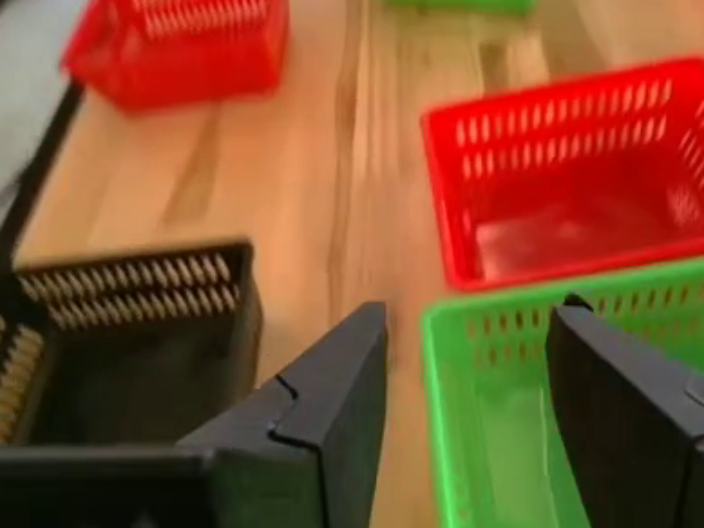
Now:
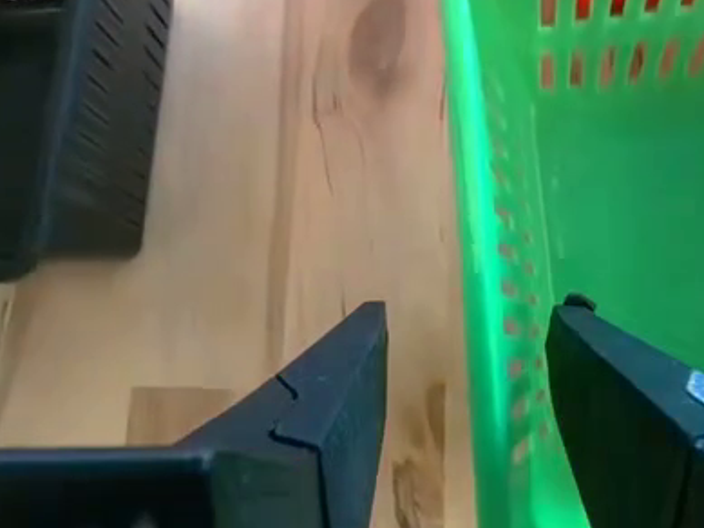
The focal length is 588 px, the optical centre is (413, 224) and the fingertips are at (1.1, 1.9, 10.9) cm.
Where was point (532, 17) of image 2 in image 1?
[473, 333]
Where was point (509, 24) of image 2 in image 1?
[458, 337]
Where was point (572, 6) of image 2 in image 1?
[497, 326]
